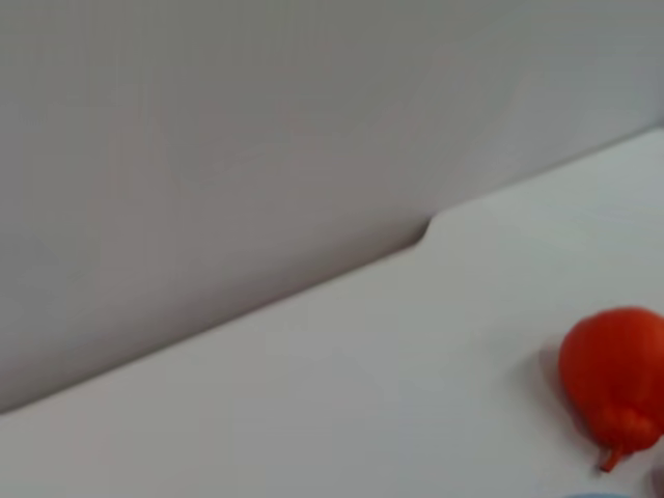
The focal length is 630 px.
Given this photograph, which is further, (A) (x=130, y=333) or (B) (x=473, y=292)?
(B) (x=473, y=292)

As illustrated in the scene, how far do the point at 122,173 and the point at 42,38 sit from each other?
7.7cm

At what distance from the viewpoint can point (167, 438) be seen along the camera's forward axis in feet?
1.101

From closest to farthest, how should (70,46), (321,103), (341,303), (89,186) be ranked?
(70,46)
(89,186)
(321,103)
(341,303)

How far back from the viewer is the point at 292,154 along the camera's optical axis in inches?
14.84

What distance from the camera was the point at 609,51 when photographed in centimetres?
54.7

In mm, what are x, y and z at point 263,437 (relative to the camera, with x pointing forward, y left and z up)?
(345, 34, -101)

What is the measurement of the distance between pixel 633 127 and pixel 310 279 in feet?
1.432

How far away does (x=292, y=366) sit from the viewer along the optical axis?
384mm

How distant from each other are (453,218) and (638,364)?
210mm

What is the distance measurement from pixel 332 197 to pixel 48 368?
0.203 metres

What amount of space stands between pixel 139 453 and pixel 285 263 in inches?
6.40

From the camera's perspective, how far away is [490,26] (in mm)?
420

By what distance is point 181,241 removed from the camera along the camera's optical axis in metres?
0.364

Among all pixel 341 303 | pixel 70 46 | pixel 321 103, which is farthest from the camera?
pixel 341 303

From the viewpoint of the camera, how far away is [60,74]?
0.264m

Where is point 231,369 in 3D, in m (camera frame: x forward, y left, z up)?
(0.376, 0.055, -0.070)

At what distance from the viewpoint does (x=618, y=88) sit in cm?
60.5

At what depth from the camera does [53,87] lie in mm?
265

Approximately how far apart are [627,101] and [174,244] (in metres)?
0.495

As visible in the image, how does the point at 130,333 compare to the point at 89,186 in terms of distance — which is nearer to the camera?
the point at 89,186

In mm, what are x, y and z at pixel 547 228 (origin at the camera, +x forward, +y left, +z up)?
(538, -188, 20)

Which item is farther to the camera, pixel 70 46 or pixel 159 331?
pixel 159 331
